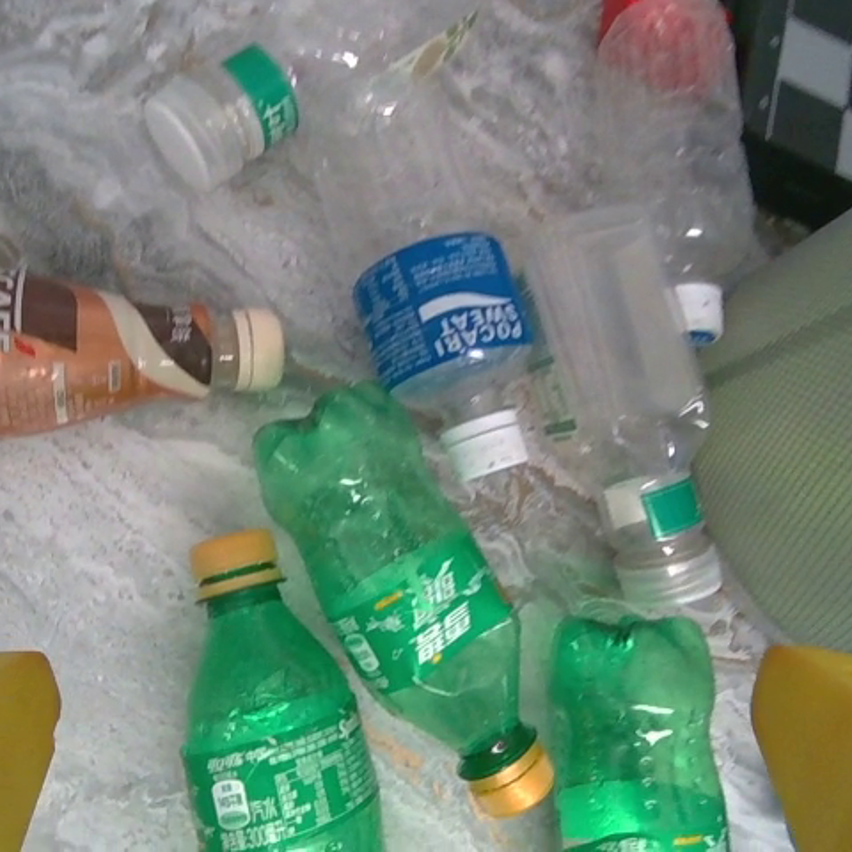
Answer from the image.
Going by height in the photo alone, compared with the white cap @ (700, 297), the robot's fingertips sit lower.
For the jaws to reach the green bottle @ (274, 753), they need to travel 3.8 cm left, 10.6 cm down and 7.6 cm forward.
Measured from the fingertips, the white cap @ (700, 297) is 26.1 cm away.
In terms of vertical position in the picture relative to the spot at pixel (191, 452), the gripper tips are further down.
